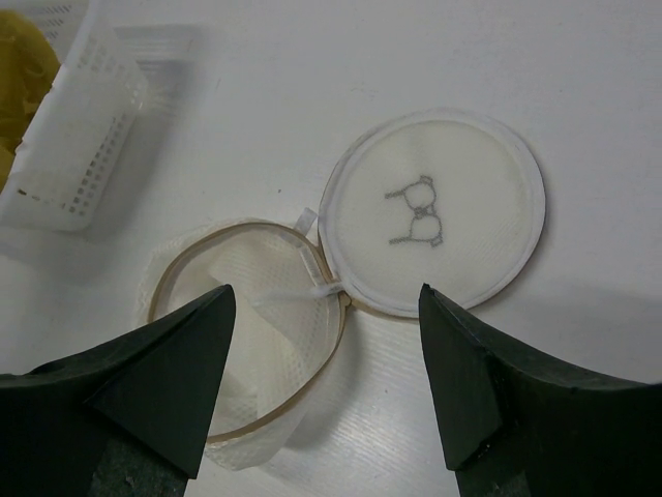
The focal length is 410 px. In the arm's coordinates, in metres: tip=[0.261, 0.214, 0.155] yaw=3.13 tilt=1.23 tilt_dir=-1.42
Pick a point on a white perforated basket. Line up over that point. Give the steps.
White perforated basket: pixel (67, 152)
Where the gripper would land: (421, 336)
Offset right in the picture ≈ -0.306 m
Offset up in the picture ≈ 0.171 m
Picture right, in the arm's axes = (cos(yaw), sin(yaw)) = (cos(3.13), sin(3.13)) = (-1.000, 0.012)
Picture up, in the arm's axes = (-sin(yaw), cos(yaw)) = (-0.012, -1.000)
Move = offset right × picture right + offset up × picture up = -0.306 × (-1.000, 0.012) + 0.171 × (-0.012, -1.000) = (0.304, -0.175) m
Goal = tip + move = (0.261, 0.214) + (0.304, -0.175) = (0.565, 0.039) m
Length of the move = √(0.304² + (-0.175)²) = 0.351 m
Lined up already (within 0.02 m)? 0.351 ≥ 0.02, so no
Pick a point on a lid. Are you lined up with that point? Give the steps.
Lid: pixel (432, 201)
Where the gripper would land: (421, 336)
Offset right in the picture ≈ 0.014 m
Offset up in the picture ≈ 0.096 m
Picture right, in the arm's axes = (cos(yaw), sin(yaw)) = (cos(3.13), sin(3.13)) = (-1.000, 0.012)
Picture up, in the arm's axes = (-sin(yaw), cos(yaw)) = (-0.012, -1.000)
Move = offset right × picture right + offset up × picture up = 0.014 × (-1.000, 0.012) + 0.096 × (-0.012, -1.000) = (-0.015, -0.096) m
Goal = tip + move = (0.261, 0.214) + (-0.015, -0.096) = (0.246, 0.118) m
Length of the move = √((-0.015)² + (-0.096)²) = 0.097 m
Lined up (within 0.02 m)? 0.097 ≥ 0.02, so no
